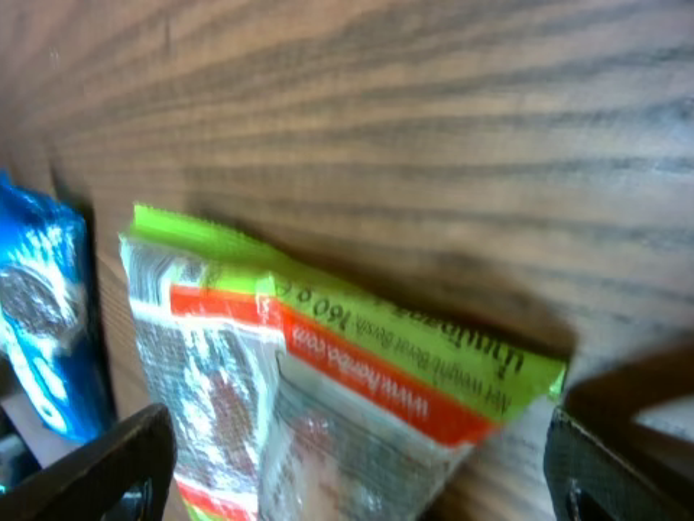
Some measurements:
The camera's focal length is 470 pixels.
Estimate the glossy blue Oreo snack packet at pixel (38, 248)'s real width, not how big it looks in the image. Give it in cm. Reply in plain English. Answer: About 4.7 cm, judging by the image.
